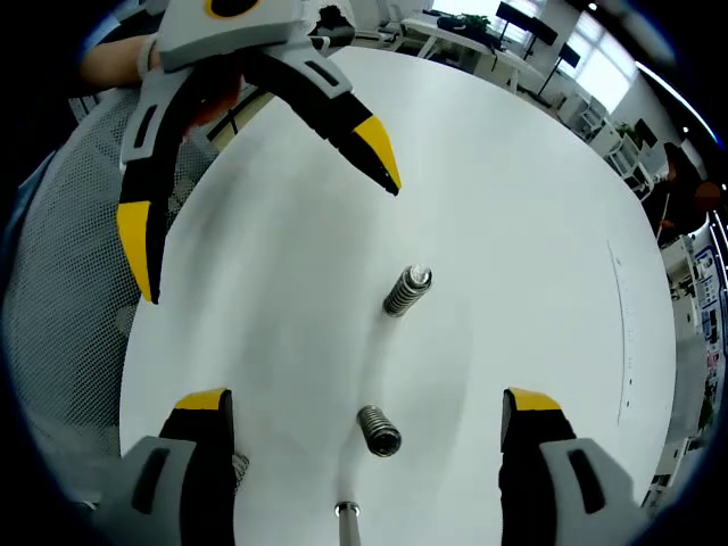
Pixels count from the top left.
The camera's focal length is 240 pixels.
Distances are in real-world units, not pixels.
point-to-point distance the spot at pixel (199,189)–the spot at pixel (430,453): 0.308 meters.
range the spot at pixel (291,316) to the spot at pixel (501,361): 0.162 meters.
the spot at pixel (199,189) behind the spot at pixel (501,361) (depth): 0.025 meters.
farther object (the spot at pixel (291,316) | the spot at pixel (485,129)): The spot at pixel (485,129).
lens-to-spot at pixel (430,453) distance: 0.132 meters.
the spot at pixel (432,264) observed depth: 0.184 meters.
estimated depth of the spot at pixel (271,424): 0.129 meters.
